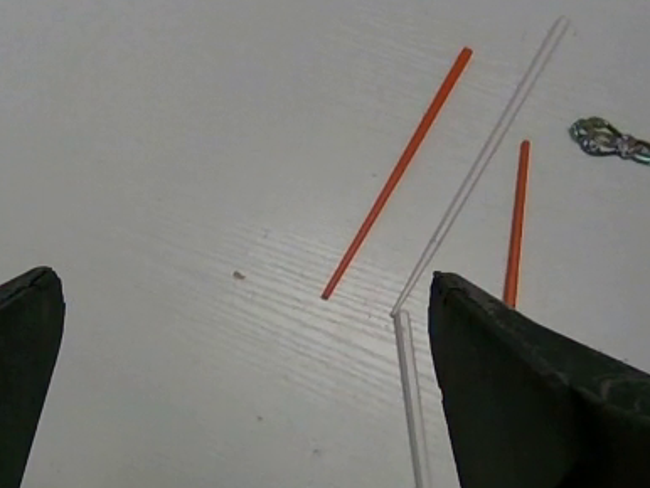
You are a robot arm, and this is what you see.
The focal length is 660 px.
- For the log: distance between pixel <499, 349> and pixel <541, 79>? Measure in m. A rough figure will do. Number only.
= 0.36
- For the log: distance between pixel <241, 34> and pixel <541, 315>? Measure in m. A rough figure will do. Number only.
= 0.25
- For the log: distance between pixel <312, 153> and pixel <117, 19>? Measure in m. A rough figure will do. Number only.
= 0.16
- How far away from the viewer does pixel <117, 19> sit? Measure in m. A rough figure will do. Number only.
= 0.43
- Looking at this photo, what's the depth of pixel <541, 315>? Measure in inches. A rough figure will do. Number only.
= 15
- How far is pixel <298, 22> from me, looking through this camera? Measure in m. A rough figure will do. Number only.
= 0.43
